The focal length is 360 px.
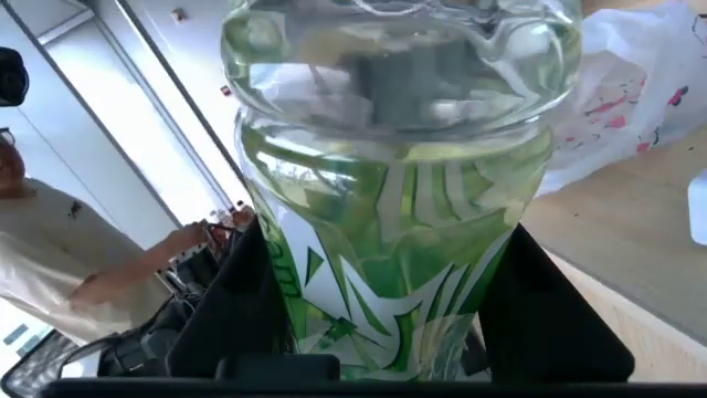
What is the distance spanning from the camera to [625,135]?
382 millimetres

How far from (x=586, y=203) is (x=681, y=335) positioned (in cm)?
16.9

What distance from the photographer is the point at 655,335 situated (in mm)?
248

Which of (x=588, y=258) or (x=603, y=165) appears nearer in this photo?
(x=588, y=258)

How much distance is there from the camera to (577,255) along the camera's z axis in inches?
13.03

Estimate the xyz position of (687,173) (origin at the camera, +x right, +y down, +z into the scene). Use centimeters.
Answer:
(31.9, -2.4, 34.1)

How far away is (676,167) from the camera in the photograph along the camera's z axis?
35.3 cm

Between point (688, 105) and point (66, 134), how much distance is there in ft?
6.88

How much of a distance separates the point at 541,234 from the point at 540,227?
0.01 metres

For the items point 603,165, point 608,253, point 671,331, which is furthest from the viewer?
point 603,165

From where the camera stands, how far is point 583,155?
14.52 inches

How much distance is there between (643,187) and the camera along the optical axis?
356 millimetres

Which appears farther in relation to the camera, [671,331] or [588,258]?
[588,258]

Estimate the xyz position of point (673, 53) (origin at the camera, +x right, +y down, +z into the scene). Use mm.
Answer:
(347, -157, 387)

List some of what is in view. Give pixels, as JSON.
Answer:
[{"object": "bottle", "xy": [398, 244]}]

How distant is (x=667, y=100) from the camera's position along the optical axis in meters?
0.41

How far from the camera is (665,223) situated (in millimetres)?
310

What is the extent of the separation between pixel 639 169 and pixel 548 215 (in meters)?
0.10
